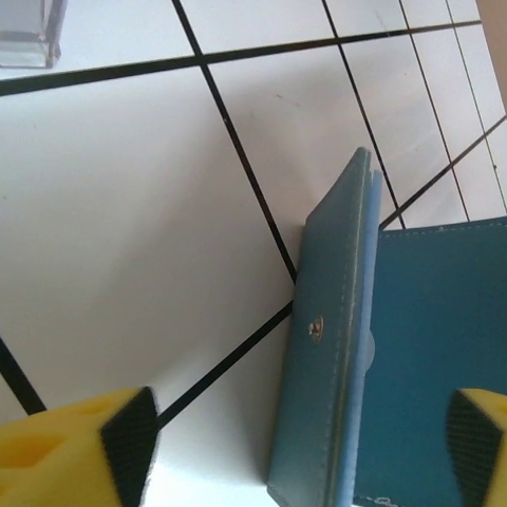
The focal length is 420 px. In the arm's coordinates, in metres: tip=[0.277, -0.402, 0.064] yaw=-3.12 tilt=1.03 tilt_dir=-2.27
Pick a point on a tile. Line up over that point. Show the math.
Tile: pixel (120, 259)
Where the gripper would land: (173, 394)
Offset right in the image ≈ -0.020 m
Offset up in the image ≈ 0.038 m
Image right, in the arm's axes = (cos(yaw), sin(yaw)) = (cos(-3.12), sin(-3.12)) = (-1.000, -0.022)
Image up, in the arm's axes = (-sin(yaw), cos(yaw)) = (0.022, -1.000)
Move = offset right × image right + offset up × image up = -0.020 × (-1.000, -0.022) + 0.038 × (0.022, -1.000) = (0.021, -0.038) m
Target = tip + move = (0.277, -0.402) + (0.021, -0.038) = (0.298, -0.440) m
Length of the move = √(0.021² + (-0.038)²) = 0.043 m
Lined up to begin with (within 0.02 m)? 0.043 ≥ 0.02, so no
